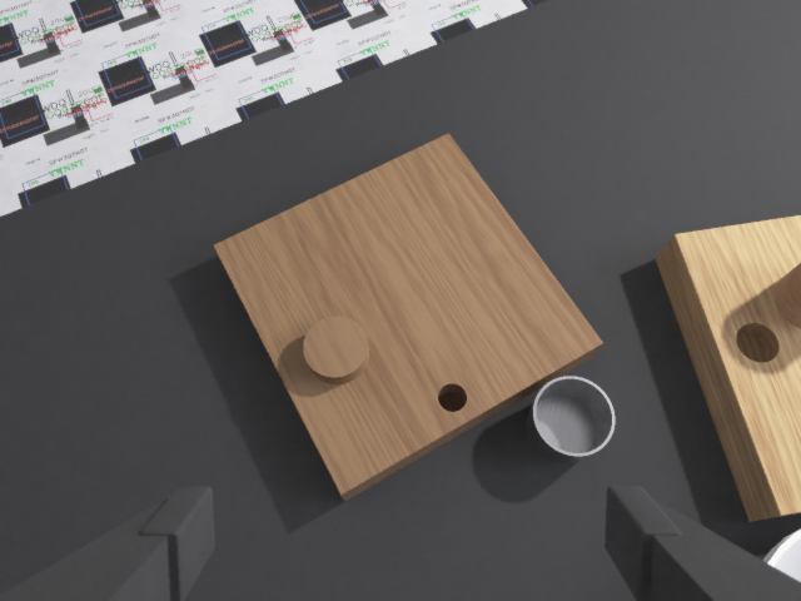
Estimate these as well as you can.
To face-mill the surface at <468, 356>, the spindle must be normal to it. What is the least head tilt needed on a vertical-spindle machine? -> 0 degrees
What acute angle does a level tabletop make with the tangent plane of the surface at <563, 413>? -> 0 degrees
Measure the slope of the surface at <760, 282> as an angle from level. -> 0 degrees
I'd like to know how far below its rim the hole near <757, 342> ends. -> 0.7 in
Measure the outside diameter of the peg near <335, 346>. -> 1.5 in
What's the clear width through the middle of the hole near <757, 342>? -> 1.0 in
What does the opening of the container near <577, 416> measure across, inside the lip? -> 1.8 in
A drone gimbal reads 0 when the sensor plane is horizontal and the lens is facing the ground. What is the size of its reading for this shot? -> 24 degrees
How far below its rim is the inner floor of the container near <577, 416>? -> 1.2 in
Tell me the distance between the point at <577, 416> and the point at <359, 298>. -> 6.2 in
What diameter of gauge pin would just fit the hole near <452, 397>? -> 0.7 in
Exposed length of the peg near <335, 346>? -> 0.6 in
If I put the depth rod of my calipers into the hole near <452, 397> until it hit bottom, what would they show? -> 0.9 in
